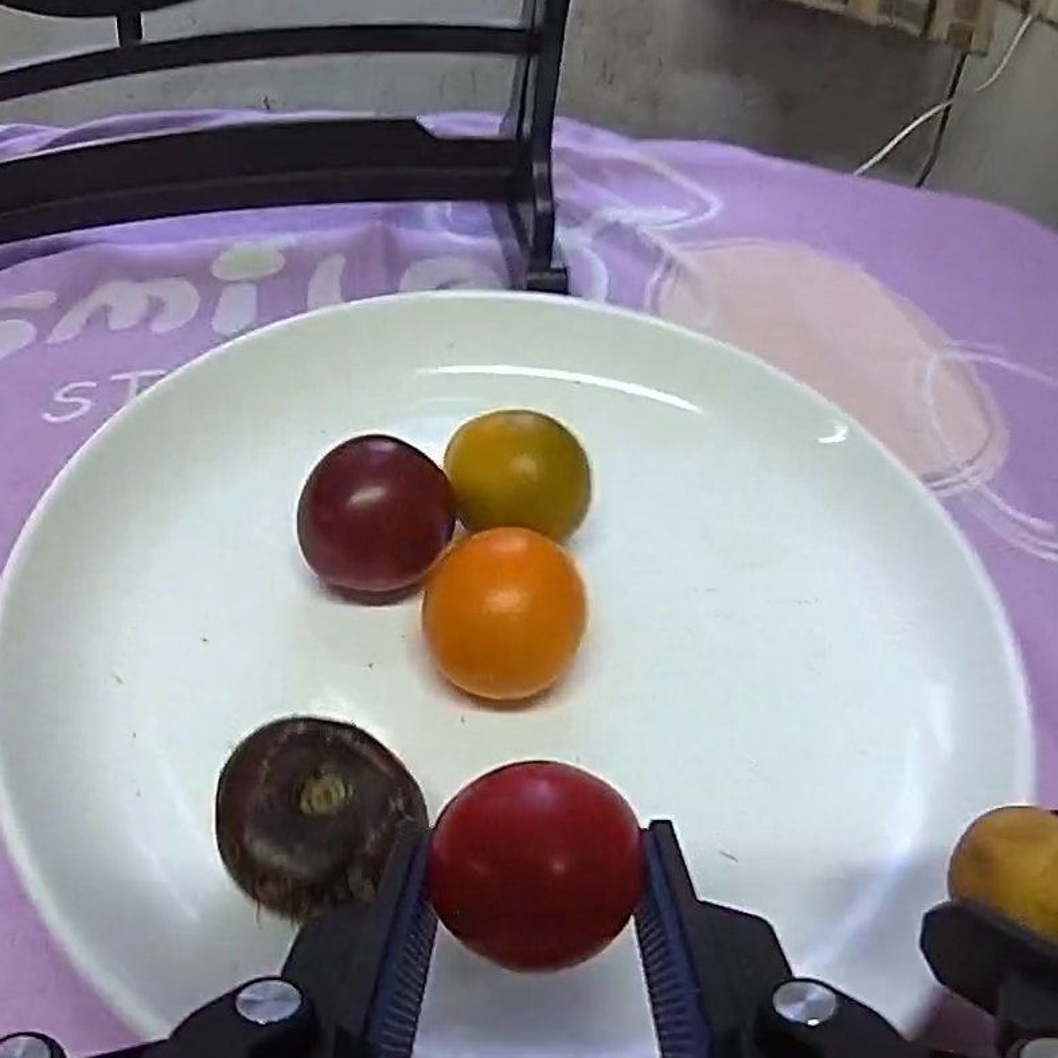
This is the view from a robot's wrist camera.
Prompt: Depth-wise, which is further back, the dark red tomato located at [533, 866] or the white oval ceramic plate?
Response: white oval ceramic plate

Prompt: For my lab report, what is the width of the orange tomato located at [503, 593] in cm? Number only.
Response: 3.6

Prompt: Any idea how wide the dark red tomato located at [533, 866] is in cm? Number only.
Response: 2.9

